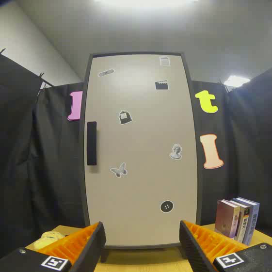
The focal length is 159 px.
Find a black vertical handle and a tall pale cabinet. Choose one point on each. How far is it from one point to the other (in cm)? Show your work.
Black vertical handle: pixel (91, 143), depth ≈ 44.7 cm
Tall pale cabinet: pixel (142, 151), depth ≈ 46.1 cm
Difference across the image ≈ 15.0 cm
Depth difference = 46.1 - 44.7 = 1.4 cm
Straight-line distance = √(difference across the image² + depth difference²) = √(15.0² + 1.4²) = 15.1 cm
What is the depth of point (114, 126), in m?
0.463
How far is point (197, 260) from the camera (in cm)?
8.9
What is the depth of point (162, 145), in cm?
46.2
